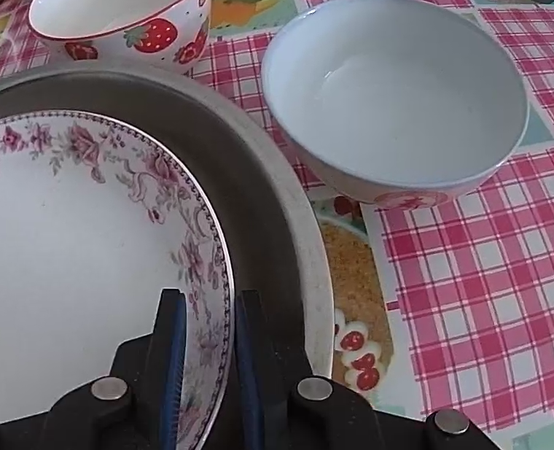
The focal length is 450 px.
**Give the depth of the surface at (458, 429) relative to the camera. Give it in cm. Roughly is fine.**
7 centimetres

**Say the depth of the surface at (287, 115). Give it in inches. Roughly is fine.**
7 inches

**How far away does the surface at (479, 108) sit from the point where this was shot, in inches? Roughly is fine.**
7 inches

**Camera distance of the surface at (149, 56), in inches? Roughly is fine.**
8 inches

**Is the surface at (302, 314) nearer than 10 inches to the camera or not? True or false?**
true

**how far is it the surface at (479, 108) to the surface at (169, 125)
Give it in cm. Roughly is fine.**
13 centimetres

